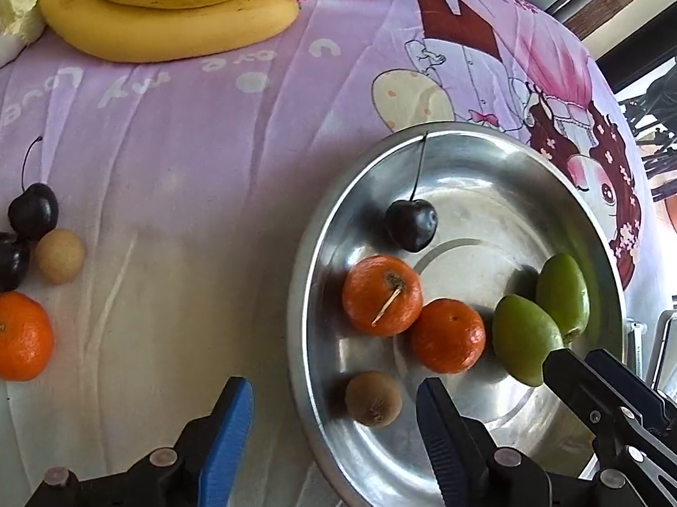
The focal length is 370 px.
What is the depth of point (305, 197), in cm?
18.5
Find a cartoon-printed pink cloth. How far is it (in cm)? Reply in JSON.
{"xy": [189, 175], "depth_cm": 17.1}
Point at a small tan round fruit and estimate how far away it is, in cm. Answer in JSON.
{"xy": [60, 253], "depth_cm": 13.5}
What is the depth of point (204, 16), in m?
0.165
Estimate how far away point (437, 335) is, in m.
0.169
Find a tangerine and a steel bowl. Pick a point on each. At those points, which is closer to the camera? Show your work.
Tangerine: pixel (382, 291), depth ≈ 15.9 cm
Steel bowl: pixel (508, 208), depth ≈ 22.3 cm
Comparison: 15.9 < 22.3
Closer: tangerine
